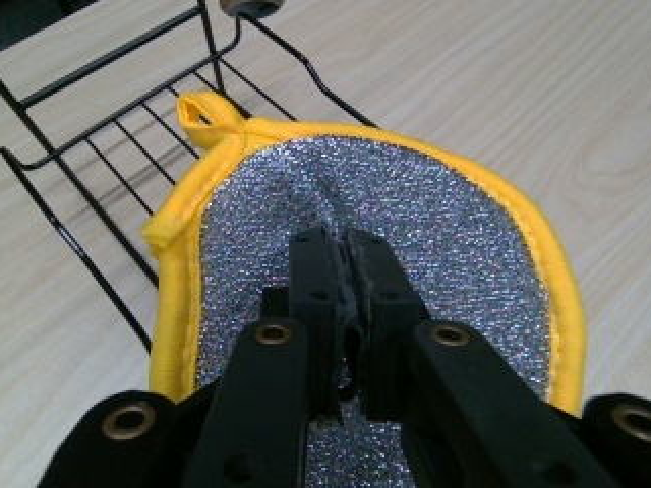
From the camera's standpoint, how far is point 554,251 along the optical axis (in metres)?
0.154

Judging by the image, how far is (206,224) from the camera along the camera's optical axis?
0.485 feet

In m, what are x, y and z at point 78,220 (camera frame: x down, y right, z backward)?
(-0.013, -0.138, -0.237)

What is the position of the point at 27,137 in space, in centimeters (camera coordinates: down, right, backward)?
(-6.7, -18.6, -26.2)

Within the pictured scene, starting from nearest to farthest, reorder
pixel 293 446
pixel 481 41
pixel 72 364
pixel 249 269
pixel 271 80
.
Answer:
1. pixel 293 446
2. pixel 249 269
3. pixel 72 364
4. pixel 271 80
5. pixel 481 41

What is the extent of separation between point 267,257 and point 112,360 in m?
0.119

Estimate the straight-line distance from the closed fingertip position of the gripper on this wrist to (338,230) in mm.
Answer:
31

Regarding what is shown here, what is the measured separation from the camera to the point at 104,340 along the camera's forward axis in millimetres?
208

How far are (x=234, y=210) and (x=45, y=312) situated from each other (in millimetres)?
136

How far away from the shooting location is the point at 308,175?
5.92 inches

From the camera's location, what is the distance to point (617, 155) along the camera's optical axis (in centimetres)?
26.5

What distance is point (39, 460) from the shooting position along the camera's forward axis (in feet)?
0.602

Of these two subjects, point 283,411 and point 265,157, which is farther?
point 265,157

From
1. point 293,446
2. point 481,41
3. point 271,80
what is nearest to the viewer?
point 293,446

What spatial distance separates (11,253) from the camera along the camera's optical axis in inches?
8.92

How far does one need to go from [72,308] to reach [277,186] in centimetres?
14.0

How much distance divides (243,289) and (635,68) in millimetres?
310

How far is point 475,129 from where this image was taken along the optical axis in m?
0.272

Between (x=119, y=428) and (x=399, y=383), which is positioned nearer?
(x=119, y=428)

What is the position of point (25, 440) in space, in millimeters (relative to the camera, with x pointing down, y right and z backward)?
(88, -134, -187)

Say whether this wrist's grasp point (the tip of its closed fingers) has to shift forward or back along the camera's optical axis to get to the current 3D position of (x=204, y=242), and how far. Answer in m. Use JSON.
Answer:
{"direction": "forward", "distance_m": 0.031}

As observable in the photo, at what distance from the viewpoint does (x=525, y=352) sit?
5.09 inches

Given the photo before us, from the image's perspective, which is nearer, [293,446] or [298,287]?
[293,446]

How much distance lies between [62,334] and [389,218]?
171 mm

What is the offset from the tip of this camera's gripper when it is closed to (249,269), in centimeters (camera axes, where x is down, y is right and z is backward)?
(0.0, -2.6, -2.2)

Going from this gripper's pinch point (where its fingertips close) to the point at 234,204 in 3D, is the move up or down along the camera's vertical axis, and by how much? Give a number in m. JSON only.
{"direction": "up", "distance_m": 0.021}

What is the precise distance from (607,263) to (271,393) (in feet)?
0.754
